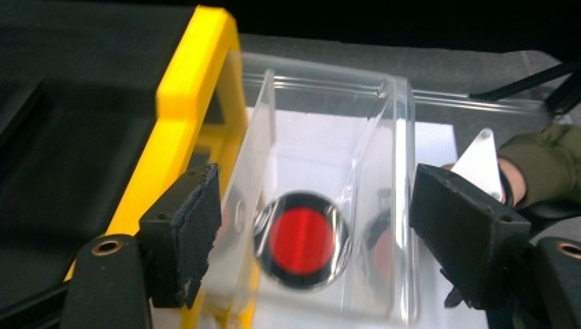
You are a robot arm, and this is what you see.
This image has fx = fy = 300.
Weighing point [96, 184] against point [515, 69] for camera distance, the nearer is point [96, 184].
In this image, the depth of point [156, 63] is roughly 126 millimetres.
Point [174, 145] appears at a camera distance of 115 millimetres.
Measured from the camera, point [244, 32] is 1407 millimetres away.
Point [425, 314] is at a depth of 364 millimetres.
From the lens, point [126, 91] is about 120 millimetres away.
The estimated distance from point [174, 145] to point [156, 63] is 40 millimetres.
